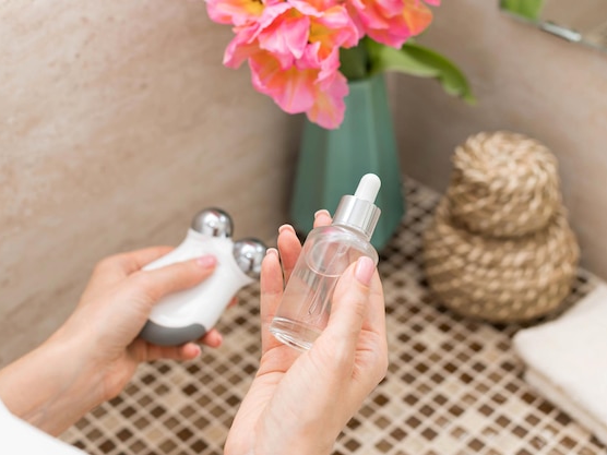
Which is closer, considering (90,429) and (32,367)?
(32,367)

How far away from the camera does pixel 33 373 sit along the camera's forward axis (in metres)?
0.89

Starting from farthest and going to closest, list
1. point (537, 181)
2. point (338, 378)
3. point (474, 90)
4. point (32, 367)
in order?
1. point (474, 90)
2. point (537, 181)
3. point (32, 367)
4. point (338, 378)

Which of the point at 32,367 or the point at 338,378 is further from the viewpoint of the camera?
the point at 32,367

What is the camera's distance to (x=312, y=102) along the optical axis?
0.94 meters

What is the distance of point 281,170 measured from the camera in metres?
1.29

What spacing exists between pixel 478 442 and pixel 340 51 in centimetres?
49

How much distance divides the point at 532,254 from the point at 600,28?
0.29 metres

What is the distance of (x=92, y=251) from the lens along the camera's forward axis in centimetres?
110

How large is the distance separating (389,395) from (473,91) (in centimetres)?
45

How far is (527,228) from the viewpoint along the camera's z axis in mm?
1101

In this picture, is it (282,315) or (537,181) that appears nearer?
(282,315)

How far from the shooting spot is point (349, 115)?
3.67 feet

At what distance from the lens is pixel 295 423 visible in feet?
2.13

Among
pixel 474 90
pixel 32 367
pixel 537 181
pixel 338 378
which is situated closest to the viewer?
pixel 338 378

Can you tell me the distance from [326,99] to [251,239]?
17cm

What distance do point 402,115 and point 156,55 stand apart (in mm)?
480

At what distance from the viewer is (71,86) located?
97 centimetres

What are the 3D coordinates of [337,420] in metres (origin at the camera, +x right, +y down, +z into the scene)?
(0.03, 0.15, 0.68)

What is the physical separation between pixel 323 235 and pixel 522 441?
45 cm

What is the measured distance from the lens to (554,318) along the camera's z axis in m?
1.20

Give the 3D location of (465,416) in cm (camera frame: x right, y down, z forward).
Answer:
(20, 23, 107)

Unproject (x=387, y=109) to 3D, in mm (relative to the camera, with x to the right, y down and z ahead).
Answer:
(110, -155, 1165)
